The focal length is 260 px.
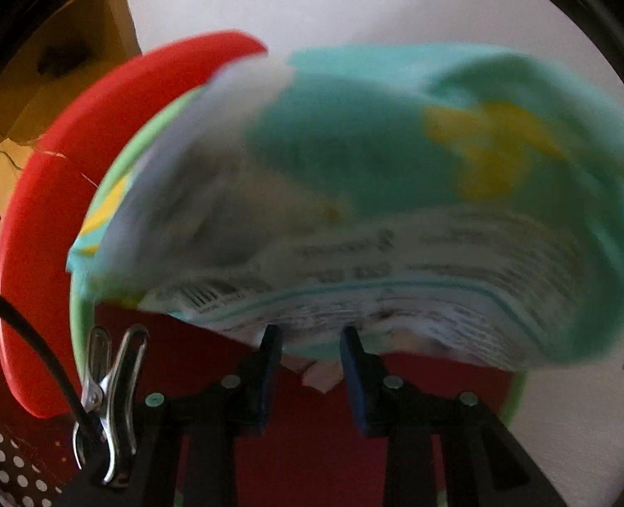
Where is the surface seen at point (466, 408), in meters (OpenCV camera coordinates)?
(0.045, 0.044, 0.053)

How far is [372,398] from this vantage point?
0.064 m

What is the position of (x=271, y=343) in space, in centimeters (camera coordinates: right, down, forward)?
(-1.7, 3.8, 10.3)

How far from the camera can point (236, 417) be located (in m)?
0.062

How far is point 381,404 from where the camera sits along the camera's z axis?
2.44 inches

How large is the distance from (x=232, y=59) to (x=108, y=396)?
16.6 centimetres

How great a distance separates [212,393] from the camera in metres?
0.070

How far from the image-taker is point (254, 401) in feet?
0.227

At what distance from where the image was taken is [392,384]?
0.219ft

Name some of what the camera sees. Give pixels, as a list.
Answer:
- teal wrapper [401, 217]

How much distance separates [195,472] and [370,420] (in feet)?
0.158

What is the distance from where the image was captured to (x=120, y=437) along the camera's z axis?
39 millimetres

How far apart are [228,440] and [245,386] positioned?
24 millimetres

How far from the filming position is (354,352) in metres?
0.097
